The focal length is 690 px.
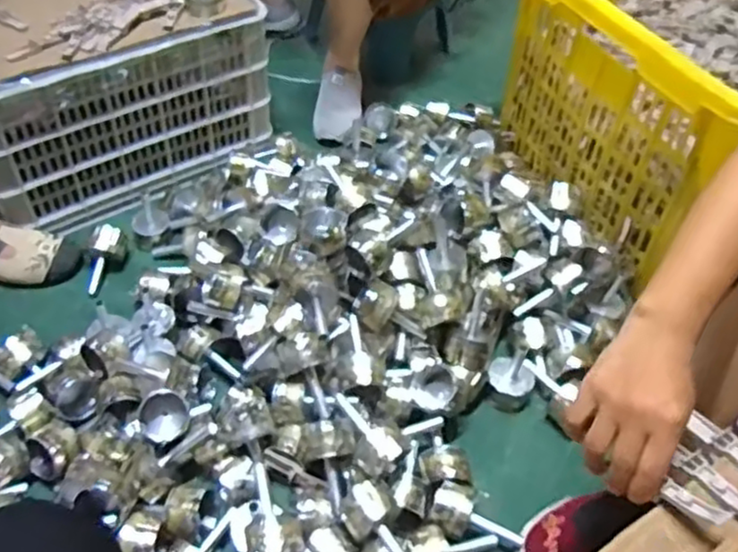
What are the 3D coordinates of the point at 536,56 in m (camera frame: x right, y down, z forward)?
(0.275, -0.367, 1.155)

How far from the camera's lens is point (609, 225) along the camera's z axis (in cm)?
110.9

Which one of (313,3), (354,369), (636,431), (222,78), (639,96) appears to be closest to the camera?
(636,431)

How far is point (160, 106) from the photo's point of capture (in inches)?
43.60

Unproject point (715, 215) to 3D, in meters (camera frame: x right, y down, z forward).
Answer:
(0.280, -0.051, 0.584)

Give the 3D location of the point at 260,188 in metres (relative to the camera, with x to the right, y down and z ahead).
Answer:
(-0.177, -0.142, 1.085)

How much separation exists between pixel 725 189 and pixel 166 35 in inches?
32.04

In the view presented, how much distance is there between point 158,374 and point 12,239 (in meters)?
0.373

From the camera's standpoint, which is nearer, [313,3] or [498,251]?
[498,251]

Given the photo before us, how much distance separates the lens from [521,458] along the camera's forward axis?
92.3cm

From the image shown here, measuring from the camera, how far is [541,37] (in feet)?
3.743

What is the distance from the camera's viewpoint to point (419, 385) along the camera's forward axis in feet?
3.002

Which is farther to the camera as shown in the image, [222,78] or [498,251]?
[222,78]

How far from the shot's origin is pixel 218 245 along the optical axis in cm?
100.7

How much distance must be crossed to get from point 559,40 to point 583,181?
0.224 metres

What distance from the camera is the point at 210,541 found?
0.792 m

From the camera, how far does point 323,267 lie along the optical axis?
35.29 inches

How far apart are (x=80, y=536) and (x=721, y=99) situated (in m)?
0.783

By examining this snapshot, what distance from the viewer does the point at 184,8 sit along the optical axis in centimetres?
104.9

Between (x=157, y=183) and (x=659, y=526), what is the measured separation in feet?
3.145

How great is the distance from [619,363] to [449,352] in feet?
1.279

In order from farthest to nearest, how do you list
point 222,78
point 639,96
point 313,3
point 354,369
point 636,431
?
point 313,3 → point 222,78 → point 639,96 → point 354,369 → point 636,431
